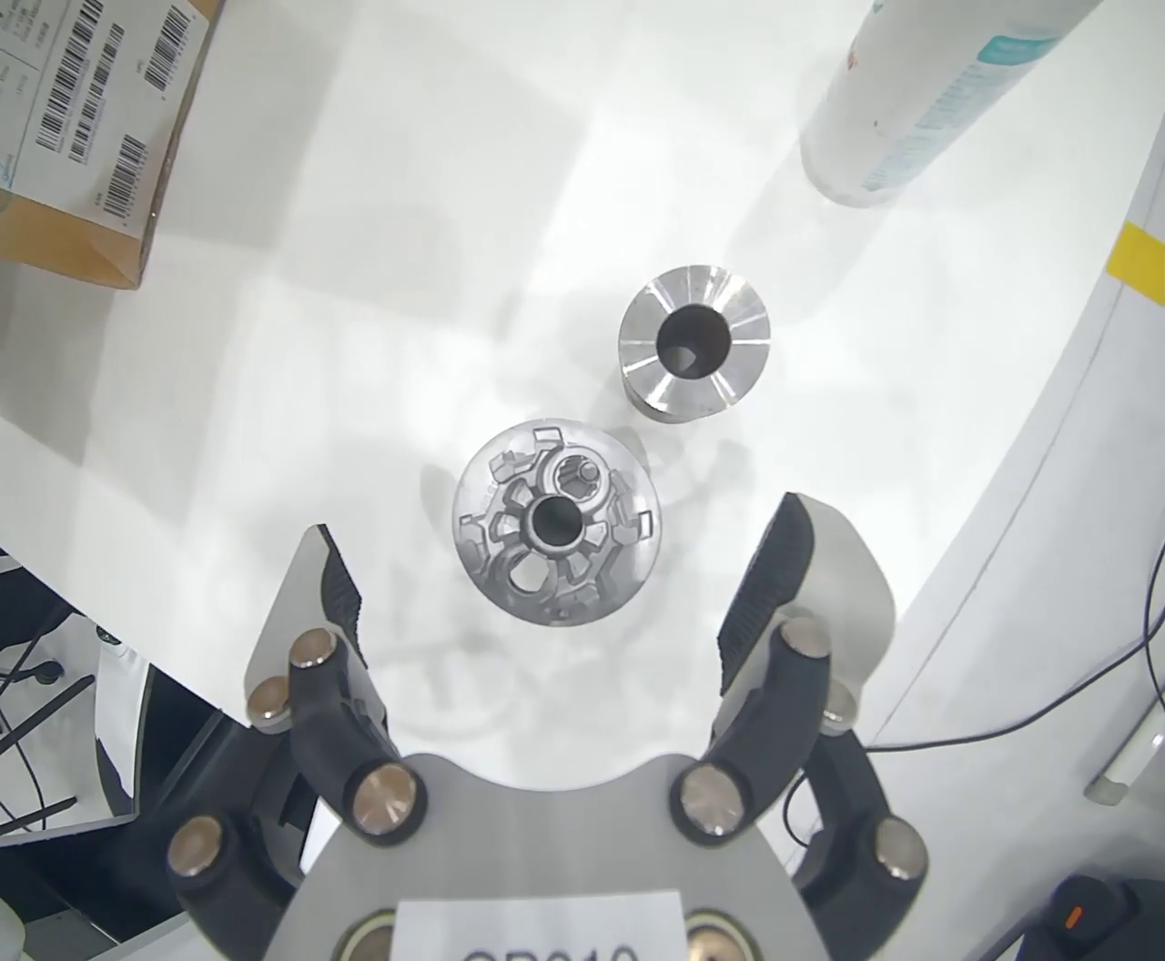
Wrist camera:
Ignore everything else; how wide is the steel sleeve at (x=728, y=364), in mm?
It measures about 38 millimeters.
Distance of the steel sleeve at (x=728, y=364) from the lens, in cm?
I'd say 10.7 centimeters.
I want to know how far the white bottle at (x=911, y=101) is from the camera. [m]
About 0.091 meters from the camera.
